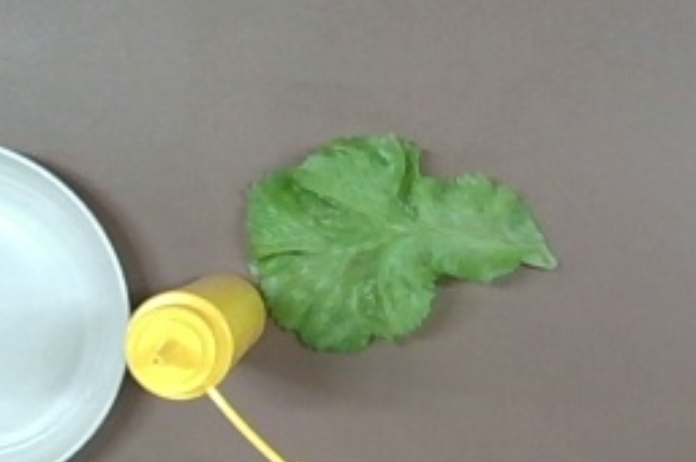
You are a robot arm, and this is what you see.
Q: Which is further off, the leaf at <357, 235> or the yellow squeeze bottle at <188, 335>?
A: The leaf lies farther out.
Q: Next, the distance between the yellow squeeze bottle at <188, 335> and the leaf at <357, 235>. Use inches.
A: They're about 6.2 in apart.
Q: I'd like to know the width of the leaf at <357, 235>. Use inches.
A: Around 5.6 in, I'd say.
